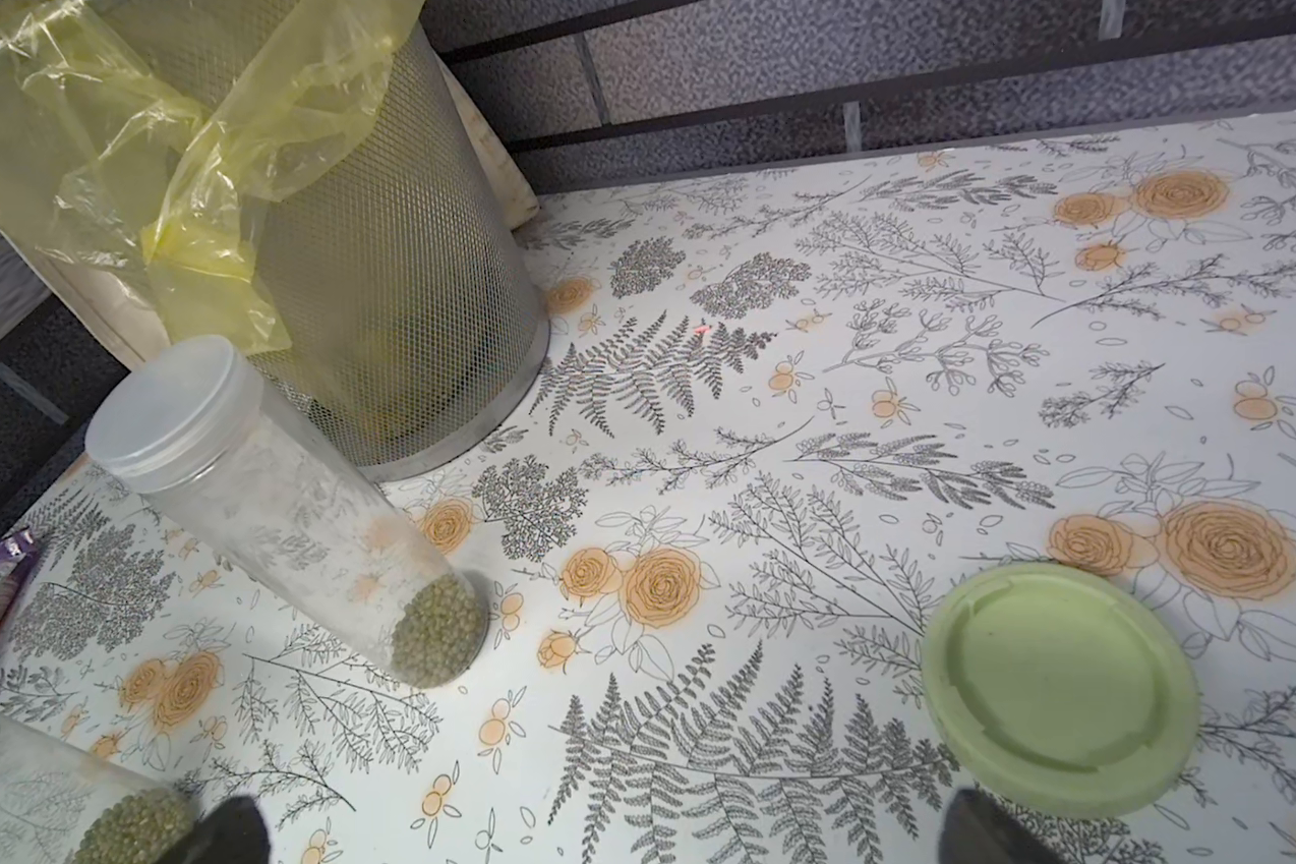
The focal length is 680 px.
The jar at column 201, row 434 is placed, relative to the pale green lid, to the left in this shot.
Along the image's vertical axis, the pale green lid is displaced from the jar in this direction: down.
